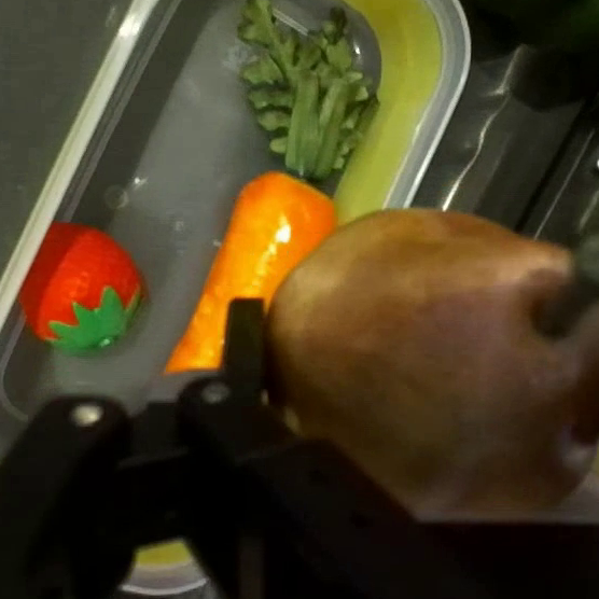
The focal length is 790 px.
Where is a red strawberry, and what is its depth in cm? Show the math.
Position in the image: (83, 284)
Opposite edges: (56, 345), (107, 236)
Size in pixels = √((107 − 56)² + (345 − 236)²) = 120 px
Real size ≈ 4.1 cm
Depth = focal length × real size ÷ size in pixels = 790 × 4.1 ÷ 120 = 27.0 cm
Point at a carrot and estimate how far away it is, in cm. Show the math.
Position in the image: (283, 209)
Opposite edges: (183, 335), (307, 184)
Size in pixels = √((307 − 183)² + (335 − 184)²) = 195 px
Real size ≈ 7.6 cm
Depth = focal length × real size ÷ size in pixels = 790 × 7.6 ÷ 195 = 30.8 cm
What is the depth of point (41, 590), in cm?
8.4
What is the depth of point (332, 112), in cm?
31.2
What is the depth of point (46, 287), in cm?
26.7
